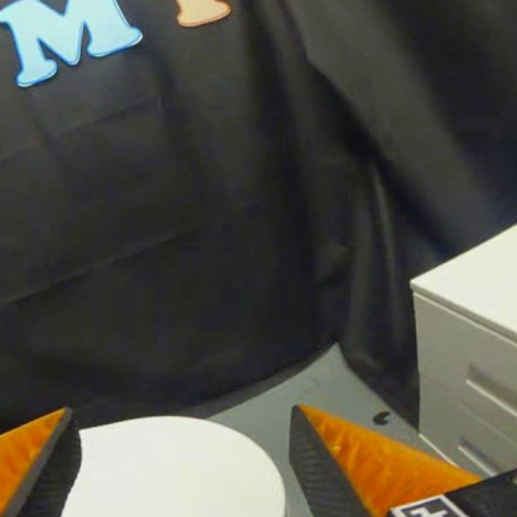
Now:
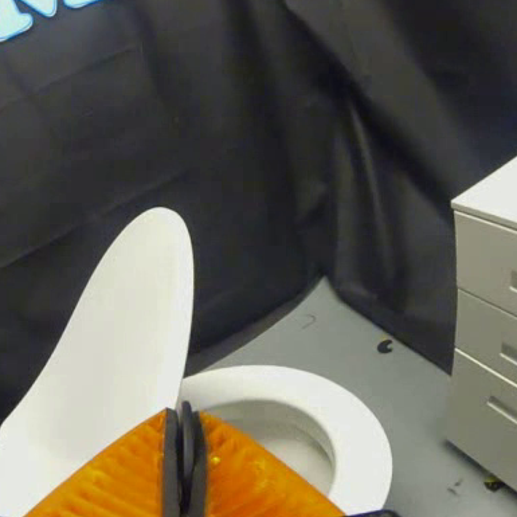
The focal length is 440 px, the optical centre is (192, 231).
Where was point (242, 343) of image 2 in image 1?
[242, 400]
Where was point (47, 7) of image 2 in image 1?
[71, 55]
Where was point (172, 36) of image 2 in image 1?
[192, 89]
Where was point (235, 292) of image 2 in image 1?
[241, 351]
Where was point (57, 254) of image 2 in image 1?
[62, 296]
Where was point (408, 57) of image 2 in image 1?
[429, 112]
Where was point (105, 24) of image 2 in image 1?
[125, 75]
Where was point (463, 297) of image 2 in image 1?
[425, 383]
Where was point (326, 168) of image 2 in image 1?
[347, 228]
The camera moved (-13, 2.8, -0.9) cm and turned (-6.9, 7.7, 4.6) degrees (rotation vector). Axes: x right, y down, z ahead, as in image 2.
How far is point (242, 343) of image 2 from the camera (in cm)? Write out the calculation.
In image 1: (242, 400)
Lens distortion: too large to triangulate
Depth by eye ≈ 117.8 cm
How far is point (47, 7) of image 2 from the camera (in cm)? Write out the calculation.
In image 1: (71, 55)
Lens distortion: too large to triangulate
Depth by eye ≈ 95.3 cm
